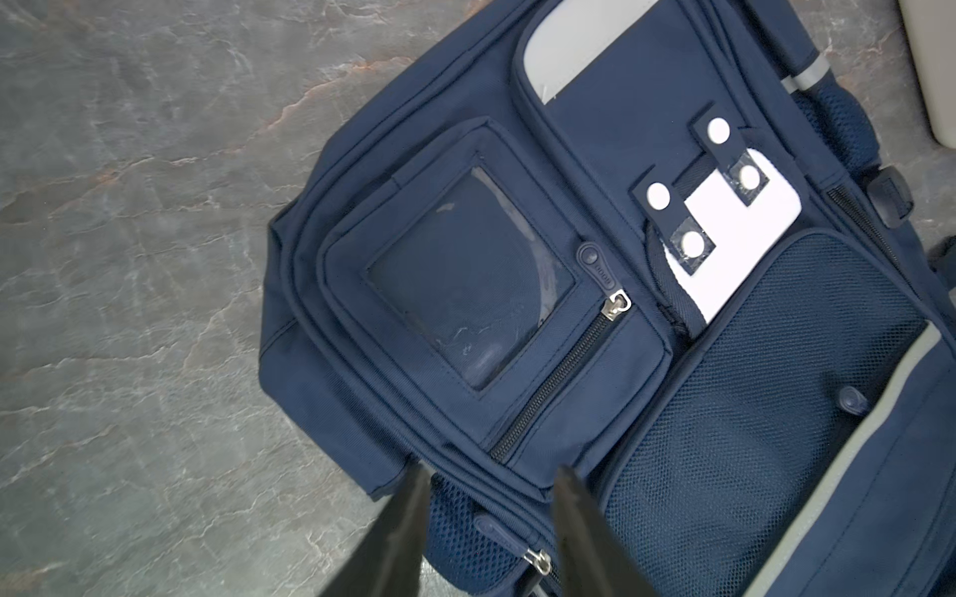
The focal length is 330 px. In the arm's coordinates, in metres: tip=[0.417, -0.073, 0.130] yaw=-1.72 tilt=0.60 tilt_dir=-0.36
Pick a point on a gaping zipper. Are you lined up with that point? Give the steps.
Gaping zipper: at (592, 262)
Spot straight below the gripper: (462, 424)
Error right in the image ≈ 0.066 m
Error up in the image ≈ 0.076 m
Image right, in the arm's axes = (cos(yaw), sin(yaw)) = (cos(-1.72), sin(-1.72)) = (-0.149, -0.989)
Image up, in the arm's axes = (-sin(yaw), cos(yaw)) = (0.989, -0.149)
Move = error right * image right + error up * image up = 0.066 * (-0.149, -0.989) + 0.076 * (0.989, -0.149) = (0.065, -0.077) m
Target = tip + move = (0.417, -0.073) + (0.065, -0.077) = (0.482, -0.150) m
Distance to move = sqrt(0.065^2 + (-0.077)^2) = 0.101 m
Lined up (within 0.02 m)? 0.101 >= 0.02, so no
